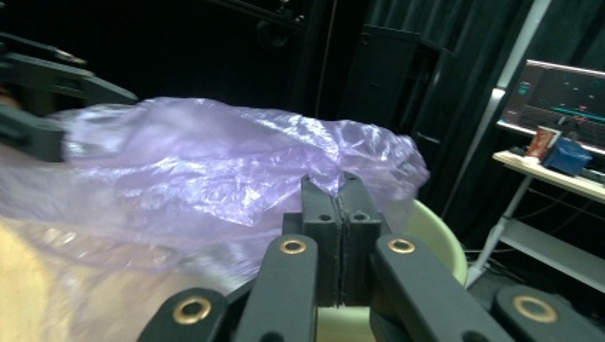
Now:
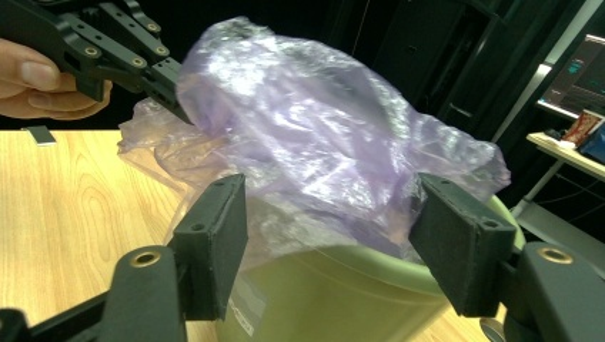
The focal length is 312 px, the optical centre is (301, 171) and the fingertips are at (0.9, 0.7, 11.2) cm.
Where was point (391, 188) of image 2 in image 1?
[281, 224]
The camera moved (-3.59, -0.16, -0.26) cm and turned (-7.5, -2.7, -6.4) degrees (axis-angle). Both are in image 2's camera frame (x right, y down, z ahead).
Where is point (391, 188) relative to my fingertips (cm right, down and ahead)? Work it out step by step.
Same point in image 1: (281, 224)
Lens distortion: small
Corrected for the turn = (281, 224) rotated by (7.5, 2.7, 6.4) degrees = (292, 181)
Disparity in x = 292 - 391 = -99 px
Pixels from centre = 292 - 301 = -9 px
Depth = (focal length × move right - pixels from centre × move ahead) / disparity = (312 × (-3.59) - (-9) × (-0.26)) / (-99) = (-1120.08 - 2.34) / (-99) = -1122.42 / (-99) = 11.3 cm
Right of the camera = (x - centre x) × depth / focal length = (391 - 301) × 11.3 / 312 = 3.3 cm
Down from the camera = (y - centre y) × depth / focal length = (188 - 171) × 11.3 / 312 = 0.6 cm
From the fingertips = (right, down, depth) - fingertips = (3.3, 0.6, 11.3) - (0.9, 0.7, 11.2) = (2.4, -0.1, 0.1) cm
Is that point where the fingertips would close? maybe
